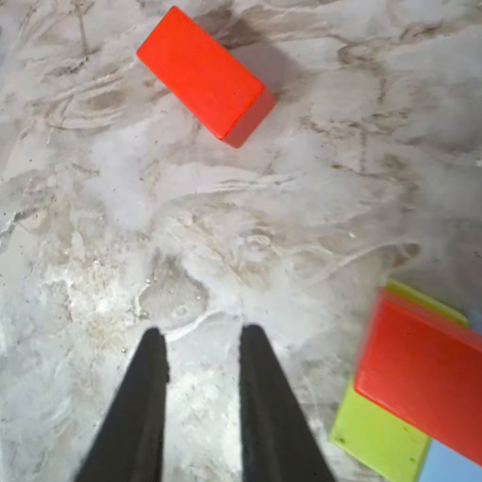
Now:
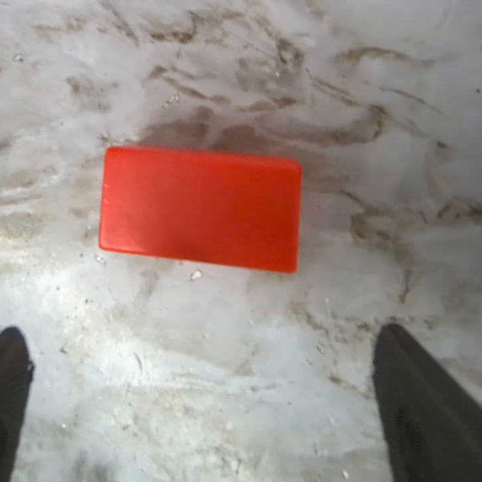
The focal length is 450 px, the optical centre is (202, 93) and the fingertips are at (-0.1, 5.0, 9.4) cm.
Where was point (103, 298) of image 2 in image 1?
[167, 137]
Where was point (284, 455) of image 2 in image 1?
[303, 228]
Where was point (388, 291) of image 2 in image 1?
[370, 96]
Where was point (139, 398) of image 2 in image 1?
[195, 203]
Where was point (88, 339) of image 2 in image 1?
[158, 167]
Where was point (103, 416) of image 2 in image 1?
[170, 220]
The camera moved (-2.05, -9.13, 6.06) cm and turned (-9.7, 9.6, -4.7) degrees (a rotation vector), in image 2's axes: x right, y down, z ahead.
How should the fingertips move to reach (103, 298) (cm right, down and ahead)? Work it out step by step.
Match in image 1: (167, 137)
Lens distortion: small
Without the rotation = (167, 137) rotated by (9.7, -9.6, 4.7) degrees = (89, 54)
Disparity in y = 54 − 298 = -244 px
Pixels from centre = 54 − 93 = -39 px
Depth = (focal length × move down − pixels from centre × move ahead) ÷ disparity = (450 × (-9.13) − (-39) × 6.06) ÷ (-244) = (-4108.5 − (-236.34)) ÷ (-244) = -3872.16 ÷ (-244) = 15.9 cm
Right of the camera ≈ -3.5 cm
Down from the camera ≈ 6.8 cm
From the fingertips = (right, down, depth) − fingertips = (-3.5, 6.8, 15.9) − (-0.1, 5.0, 9.4) = (-3.4, 1.8, 6.5) cm
Is that point where the fingertips would close? no
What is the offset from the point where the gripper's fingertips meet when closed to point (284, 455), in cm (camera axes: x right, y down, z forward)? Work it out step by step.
Match in image 1: (303, 228)
Lens distortion: small
Without the rotation = (303, 228) rotated by (9.7, -9.6, 4.7) degrees = (216, 151)
Disparity in y = 151 − 455 = -304 px
Pixels from centre = 151 − 93 = 58 px
Depth = (focal length × move down − pixels from centre × move ahead) ÷ disparity = (450 × (-9.13) − 58 × 6.06) ÷ (-304) = (-4108.5 − 351.48) ÷ (-304) = -4459.98 ÷ (-304) = 14.7 cm
Right of the camera ≈ 2.7 cm
Down from the camera ≈ 11.1 cm
From the fingertips = (right, down, depth) − fingertips = (2.7, 11.1, 14.7) − (-0.1, 5.0, 9.4) = (2.8, 6.1, 5.3) cm
Is that point where the fingertips would close? no
